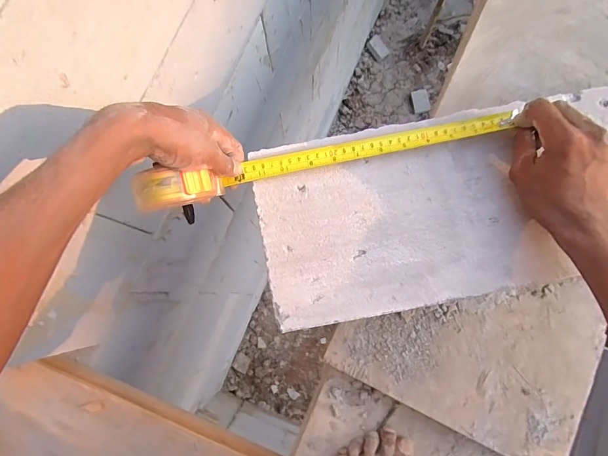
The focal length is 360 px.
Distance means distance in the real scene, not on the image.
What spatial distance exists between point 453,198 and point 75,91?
1.366 feet

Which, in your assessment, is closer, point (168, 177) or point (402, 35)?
point (168, 177)

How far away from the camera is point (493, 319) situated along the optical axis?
1.493 feet

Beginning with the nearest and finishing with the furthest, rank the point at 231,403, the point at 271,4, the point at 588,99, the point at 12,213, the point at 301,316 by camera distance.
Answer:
1. the point at 12,213
2. the point at 301,316
3. the point at 588,99
4. the point at 271,4
5. the point at 231,403

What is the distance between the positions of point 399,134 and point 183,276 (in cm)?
65.9

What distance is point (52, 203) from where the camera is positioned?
22.9cm

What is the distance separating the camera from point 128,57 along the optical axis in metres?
0.442

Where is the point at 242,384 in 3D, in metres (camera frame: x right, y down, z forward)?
(-0.376, 0.962, 2.230)

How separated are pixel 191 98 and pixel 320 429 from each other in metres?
0.543

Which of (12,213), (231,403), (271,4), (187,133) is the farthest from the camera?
(231,403)

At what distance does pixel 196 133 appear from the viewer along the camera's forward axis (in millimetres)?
319

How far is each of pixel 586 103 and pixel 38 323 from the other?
700 millimetres

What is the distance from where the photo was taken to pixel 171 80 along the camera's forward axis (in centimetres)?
54.1

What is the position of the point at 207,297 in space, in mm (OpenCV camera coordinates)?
(-310, 222, 1167)

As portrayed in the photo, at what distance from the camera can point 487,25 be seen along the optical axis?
0.529 meters

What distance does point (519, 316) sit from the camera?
0.454 m

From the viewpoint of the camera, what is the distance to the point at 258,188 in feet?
1.283

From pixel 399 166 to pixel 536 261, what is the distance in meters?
0.170

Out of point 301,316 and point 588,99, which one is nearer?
point 301,316

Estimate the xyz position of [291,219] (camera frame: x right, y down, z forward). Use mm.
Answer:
(-13, -9, 387)

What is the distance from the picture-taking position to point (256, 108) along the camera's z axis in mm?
916

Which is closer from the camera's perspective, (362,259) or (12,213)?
(12,213)

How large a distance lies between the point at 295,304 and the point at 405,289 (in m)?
0.113
